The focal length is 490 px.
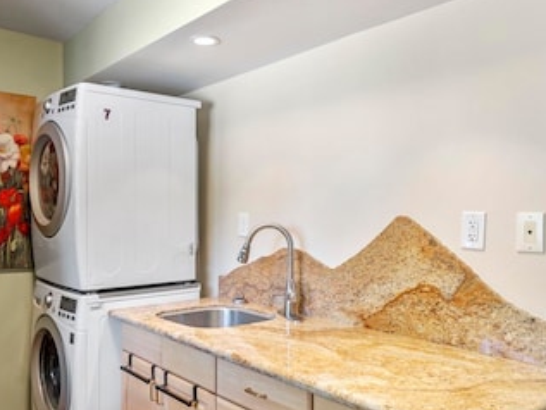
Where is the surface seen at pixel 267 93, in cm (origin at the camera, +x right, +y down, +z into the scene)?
(-3, -53, 237)

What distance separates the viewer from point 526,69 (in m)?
1.54

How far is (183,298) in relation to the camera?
246cm

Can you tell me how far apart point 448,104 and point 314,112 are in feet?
1.98

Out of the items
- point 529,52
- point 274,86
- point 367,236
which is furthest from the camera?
point 274,86

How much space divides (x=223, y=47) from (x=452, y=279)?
1.30 metres

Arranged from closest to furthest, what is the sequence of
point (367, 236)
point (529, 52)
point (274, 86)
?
1. point (529, 52)
2. point (367, 236)
3. point (274, 86)

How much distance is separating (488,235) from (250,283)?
117 centimetres

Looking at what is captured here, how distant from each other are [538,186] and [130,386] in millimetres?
1726

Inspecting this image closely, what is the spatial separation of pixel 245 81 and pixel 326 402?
1680mm

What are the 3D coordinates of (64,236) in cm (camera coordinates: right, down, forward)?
(-98, 15, 222)

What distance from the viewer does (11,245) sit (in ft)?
8.51

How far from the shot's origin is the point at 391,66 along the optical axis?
1.86m

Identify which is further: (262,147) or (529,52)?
(262,147)

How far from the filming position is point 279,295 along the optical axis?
2246 mm

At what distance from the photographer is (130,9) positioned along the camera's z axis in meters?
2.19

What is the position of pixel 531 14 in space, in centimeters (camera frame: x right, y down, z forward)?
(75, -56, 154)

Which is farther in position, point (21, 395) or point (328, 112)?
point (21, 395)

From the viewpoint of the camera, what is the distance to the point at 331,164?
6.82 ft

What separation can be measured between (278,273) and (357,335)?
1.93 ft

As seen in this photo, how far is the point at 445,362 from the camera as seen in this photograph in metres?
1.48

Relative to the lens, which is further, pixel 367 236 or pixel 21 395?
pixel 21 395

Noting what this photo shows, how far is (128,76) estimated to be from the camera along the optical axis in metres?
2.51
